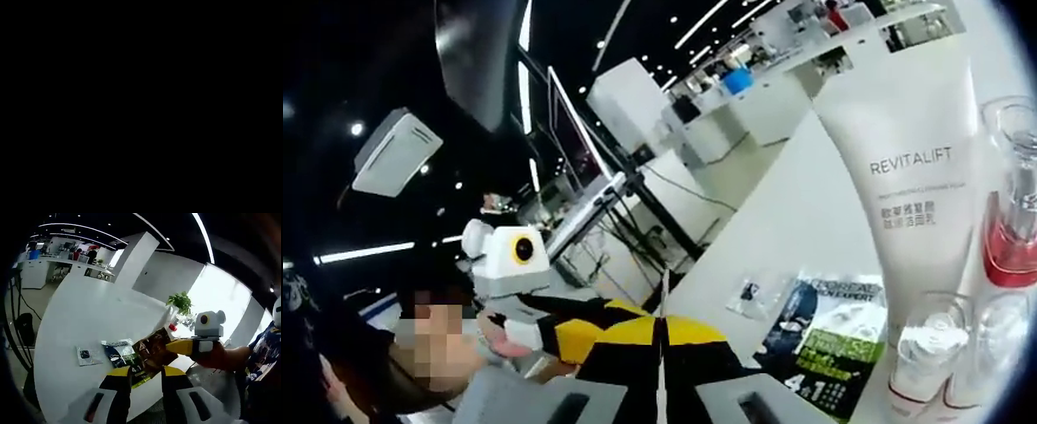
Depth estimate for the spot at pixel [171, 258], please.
255.3 cm
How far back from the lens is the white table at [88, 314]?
32.2 cm
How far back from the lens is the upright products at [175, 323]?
29.2 cm
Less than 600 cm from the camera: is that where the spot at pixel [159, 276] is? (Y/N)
Y
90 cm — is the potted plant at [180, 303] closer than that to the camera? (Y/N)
N
